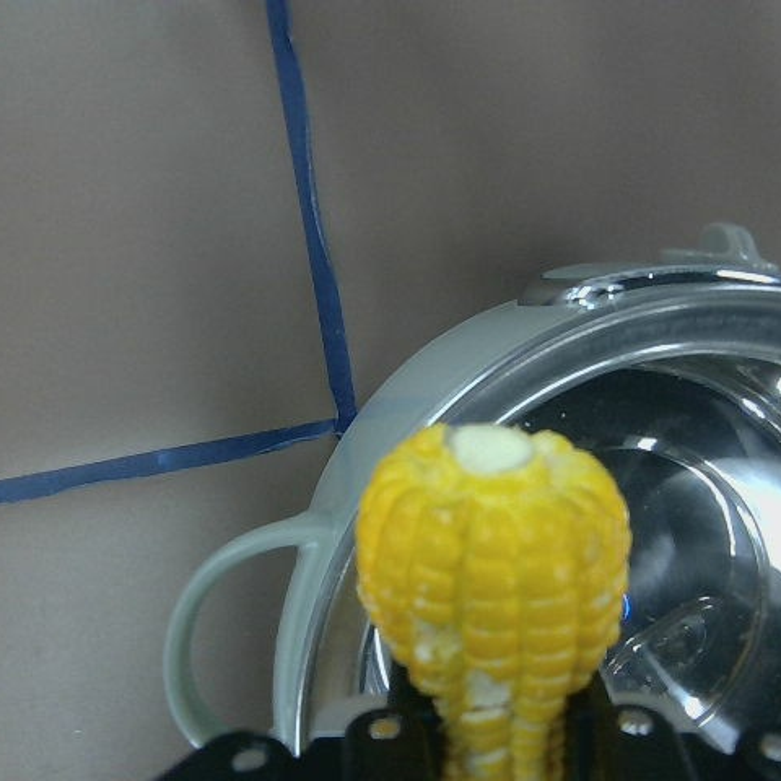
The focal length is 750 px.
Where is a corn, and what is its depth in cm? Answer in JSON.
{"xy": [493, 529], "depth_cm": 11.2}
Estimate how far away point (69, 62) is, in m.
0.304
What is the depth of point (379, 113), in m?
0.320
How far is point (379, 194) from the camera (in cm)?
32.2
